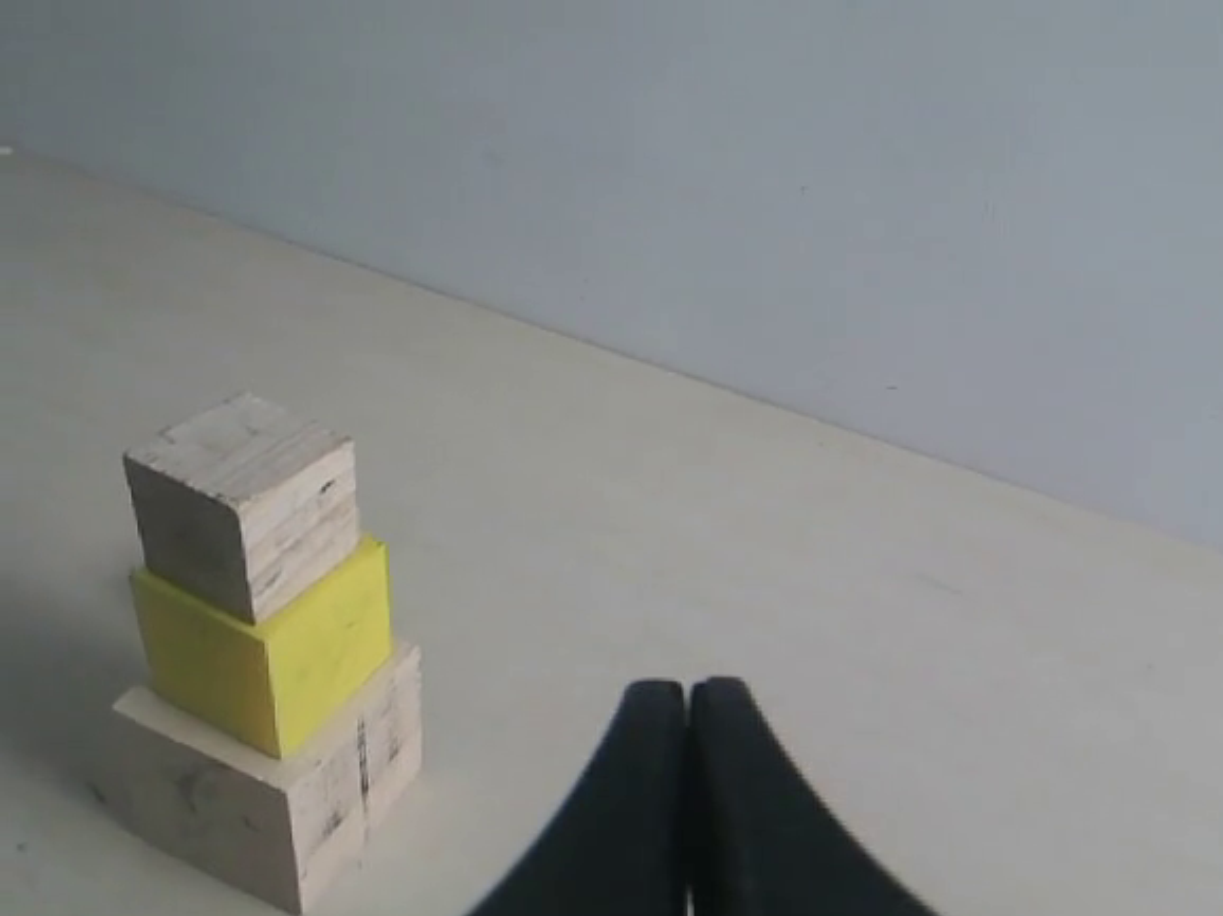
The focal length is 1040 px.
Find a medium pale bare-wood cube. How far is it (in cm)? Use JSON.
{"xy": [246, 487], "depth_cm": 32.2}
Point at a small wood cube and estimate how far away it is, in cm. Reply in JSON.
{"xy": [276, 826], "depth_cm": 37.7}
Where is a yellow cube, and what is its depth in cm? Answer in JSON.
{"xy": [265, 682], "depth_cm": 35.0}
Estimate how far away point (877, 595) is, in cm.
61.3
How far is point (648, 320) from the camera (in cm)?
78.0
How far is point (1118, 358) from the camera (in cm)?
65.6
